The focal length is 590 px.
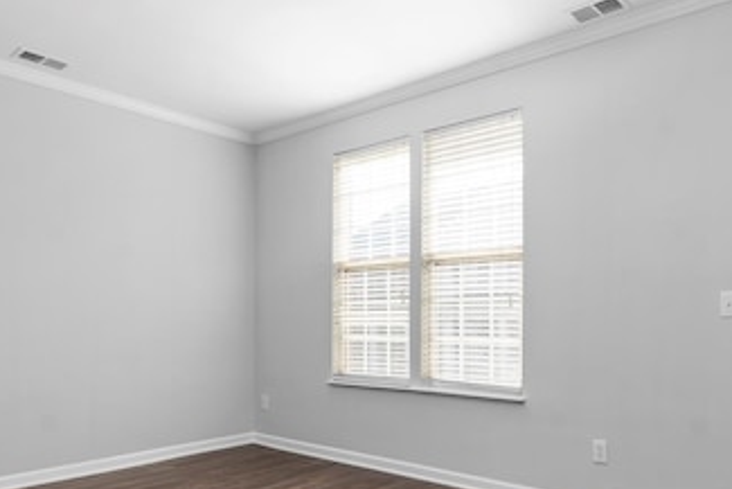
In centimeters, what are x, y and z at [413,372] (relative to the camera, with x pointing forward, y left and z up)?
(433, -37, -98)

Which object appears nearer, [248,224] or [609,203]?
[609,203]

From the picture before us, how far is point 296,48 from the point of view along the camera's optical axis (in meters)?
4.03

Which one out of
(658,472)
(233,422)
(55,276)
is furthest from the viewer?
(233,422)

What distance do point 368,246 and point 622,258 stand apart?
2072 millimetres

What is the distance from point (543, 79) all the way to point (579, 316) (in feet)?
4.92

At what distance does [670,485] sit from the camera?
2.97 meters

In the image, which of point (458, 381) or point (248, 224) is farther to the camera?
point (248, 224)

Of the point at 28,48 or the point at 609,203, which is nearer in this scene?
the point at 609,203

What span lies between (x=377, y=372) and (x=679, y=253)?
2.42 metres

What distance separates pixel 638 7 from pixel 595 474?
2.65m

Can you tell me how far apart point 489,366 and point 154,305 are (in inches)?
110

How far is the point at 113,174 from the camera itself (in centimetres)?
484

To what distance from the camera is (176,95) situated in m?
4.92

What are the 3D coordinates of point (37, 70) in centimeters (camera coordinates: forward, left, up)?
(446, 224, 115)

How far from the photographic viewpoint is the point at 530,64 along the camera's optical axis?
3.89 metres

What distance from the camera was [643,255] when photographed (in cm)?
326

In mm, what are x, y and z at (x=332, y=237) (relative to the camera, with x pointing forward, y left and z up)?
(5049, 261, 23)

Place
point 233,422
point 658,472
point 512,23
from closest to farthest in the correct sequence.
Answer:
point 658,472
point 512,23
point 233,422

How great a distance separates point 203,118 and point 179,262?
1267mm

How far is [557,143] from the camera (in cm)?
370

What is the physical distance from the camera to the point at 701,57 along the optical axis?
3.18m

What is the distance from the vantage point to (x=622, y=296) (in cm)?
330
